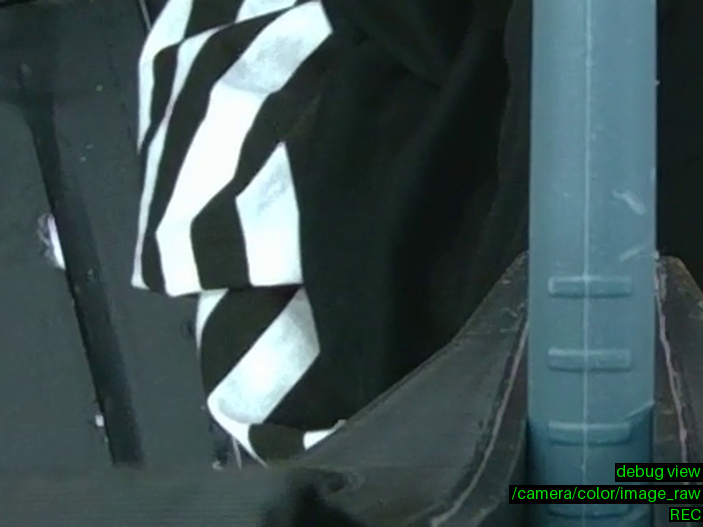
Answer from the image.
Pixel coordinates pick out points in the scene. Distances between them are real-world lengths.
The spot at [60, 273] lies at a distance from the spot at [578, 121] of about 45.1 centimeters.
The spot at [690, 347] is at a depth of 10.1 centimeters.
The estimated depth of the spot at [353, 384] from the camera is 36.9 centimeters.
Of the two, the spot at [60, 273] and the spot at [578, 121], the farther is the spot at [60, 273].
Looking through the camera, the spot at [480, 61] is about 35.6 centimeters away.
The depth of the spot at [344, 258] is 37.0 centimeters.
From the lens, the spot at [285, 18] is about 40.2 centimeters away.
